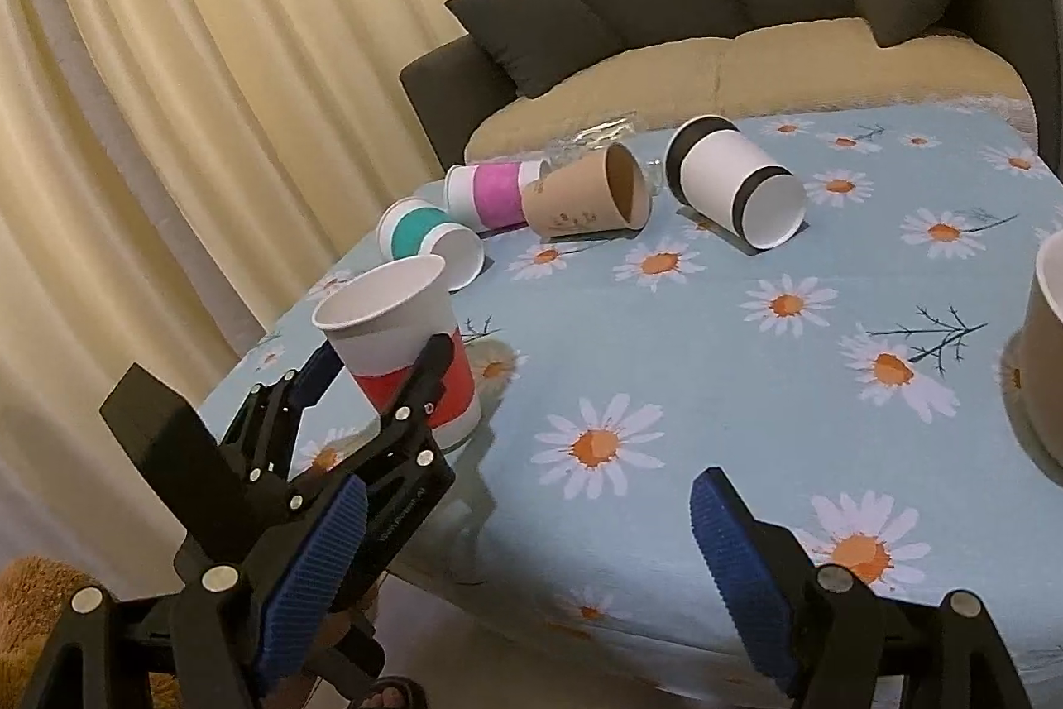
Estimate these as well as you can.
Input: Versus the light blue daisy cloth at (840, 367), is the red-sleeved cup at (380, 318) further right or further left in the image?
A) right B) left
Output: B
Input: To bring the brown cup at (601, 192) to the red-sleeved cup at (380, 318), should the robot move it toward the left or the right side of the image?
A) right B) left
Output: B
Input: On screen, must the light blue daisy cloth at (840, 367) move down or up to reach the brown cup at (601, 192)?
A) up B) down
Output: A
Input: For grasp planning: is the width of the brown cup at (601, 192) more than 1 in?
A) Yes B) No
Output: A
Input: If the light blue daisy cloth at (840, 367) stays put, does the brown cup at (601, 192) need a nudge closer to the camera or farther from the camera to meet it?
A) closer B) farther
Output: A
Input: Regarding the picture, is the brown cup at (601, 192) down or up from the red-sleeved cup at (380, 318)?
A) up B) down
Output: A
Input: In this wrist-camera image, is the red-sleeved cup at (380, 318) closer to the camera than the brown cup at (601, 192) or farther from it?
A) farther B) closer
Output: B
